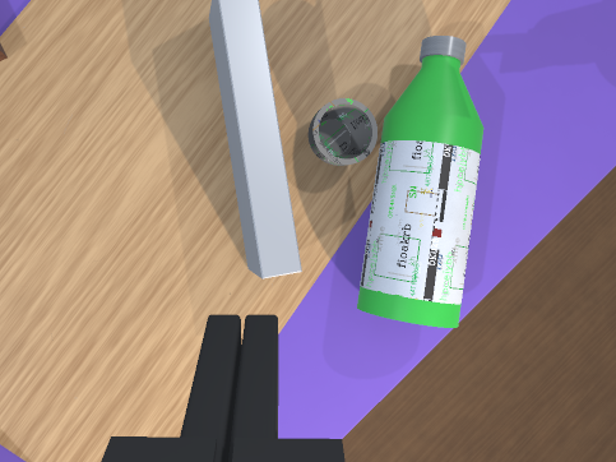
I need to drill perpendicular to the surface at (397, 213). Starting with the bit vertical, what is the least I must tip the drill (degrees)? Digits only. 49
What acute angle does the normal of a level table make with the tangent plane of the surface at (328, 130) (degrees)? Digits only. 90
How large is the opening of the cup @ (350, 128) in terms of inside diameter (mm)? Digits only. 38
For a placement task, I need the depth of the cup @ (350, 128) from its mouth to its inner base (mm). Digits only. 32
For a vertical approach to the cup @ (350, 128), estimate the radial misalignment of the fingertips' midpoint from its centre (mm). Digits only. 131
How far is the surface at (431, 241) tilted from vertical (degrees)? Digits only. 82
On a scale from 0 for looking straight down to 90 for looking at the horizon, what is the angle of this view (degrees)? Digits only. 13
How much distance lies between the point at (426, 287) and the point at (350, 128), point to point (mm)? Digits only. 128
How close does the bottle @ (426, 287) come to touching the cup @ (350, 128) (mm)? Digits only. 5
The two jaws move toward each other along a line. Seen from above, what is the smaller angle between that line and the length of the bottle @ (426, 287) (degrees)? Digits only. 81
